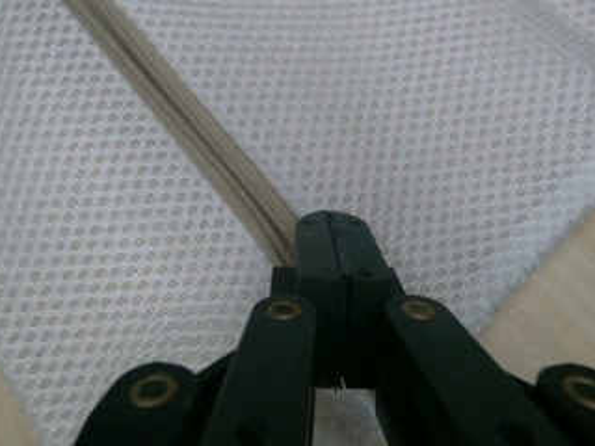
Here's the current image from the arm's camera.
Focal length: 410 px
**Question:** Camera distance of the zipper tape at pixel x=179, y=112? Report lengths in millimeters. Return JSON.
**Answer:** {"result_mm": 126}

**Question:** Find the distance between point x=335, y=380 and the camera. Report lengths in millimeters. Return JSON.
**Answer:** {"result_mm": 77}

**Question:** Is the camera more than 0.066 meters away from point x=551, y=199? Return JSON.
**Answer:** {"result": true}

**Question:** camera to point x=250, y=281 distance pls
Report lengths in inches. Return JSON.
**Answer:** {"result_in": 3.8}

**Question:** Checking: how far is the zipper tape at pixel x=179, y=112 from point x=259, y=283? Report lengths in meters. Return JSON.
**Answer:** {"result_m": 0.064}

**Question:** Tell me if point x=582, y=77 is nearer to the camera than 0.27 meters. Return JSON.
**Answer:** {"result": true}

